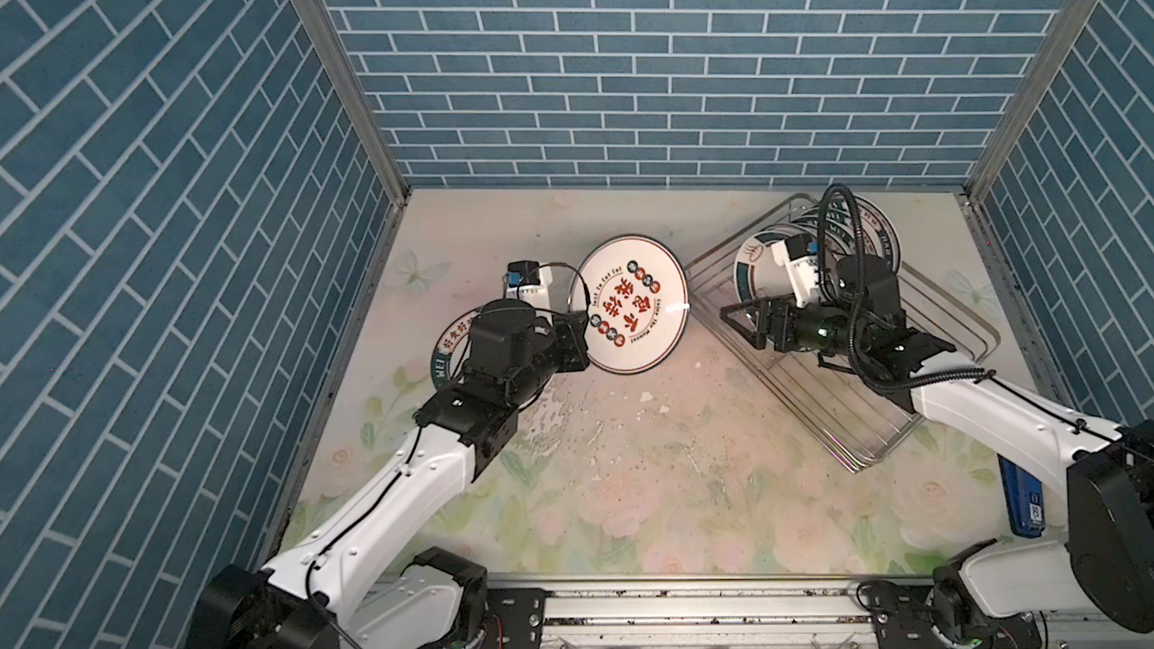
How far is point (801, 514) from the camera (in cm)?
84.3
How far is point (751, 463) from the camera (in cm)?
88.8
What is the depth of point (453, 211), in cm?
121.4
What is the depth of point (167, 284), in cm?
68.4
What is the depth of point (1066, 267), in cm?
100.9
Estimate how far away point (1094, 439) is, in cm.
47.7
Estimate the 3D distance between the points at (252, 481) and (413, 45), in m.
0.699
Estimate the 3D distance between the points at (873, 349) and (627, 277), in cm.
35.5
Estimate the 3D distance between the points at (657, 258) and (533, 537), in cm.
41.5
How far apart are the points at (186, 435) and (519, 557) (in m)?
0.424
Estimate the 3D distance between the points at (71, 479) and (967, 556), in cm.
90.6
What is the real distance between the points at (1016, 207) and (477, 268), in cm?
102.1
